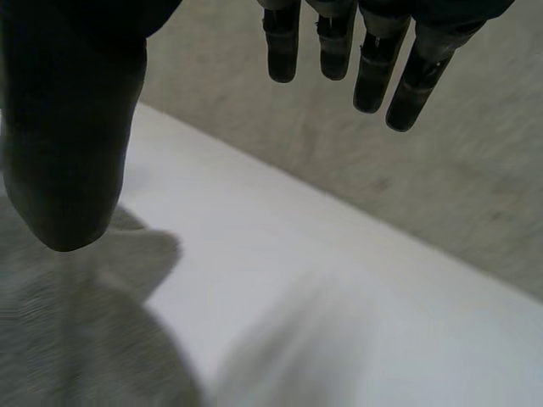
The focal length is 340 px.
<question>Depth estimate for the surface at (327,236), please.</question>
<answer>56.4cm</answer>
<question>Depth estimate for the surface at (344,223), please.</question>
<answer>63.1cm</answer>
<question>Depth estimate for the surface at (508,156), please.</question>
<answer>54.9cm</answer>
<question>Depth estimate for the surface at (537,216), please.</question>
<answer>55.0cm</answer>
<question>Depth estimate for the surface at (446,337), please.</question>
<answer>42.8cm</answer>
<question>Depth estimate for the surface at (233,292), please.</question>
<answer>38.9cm</answer>
